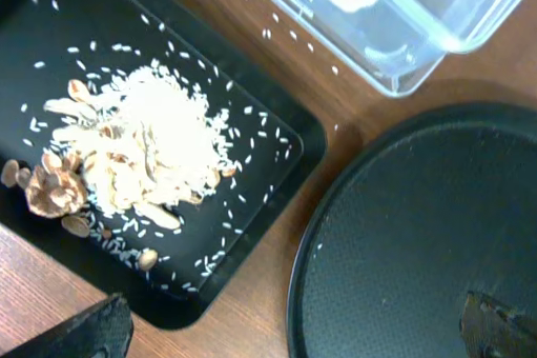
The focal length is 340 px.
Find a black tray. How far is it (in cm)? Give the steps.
Location: (17, 38)
Edges: (30, 240), (197, 20)
Apparent span = √((197 − 30)² + (240 − 20)²) = 276 px
Real span ≈ 19.3 cm
Distance from the camera = focal length × real span ÷ apparent span = 340 × 19.3 ÷ 276 = 23.8 cm
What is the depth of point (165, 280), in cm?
27.4
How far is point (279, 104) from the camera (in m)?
0.277
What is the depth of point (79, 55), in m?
0.260
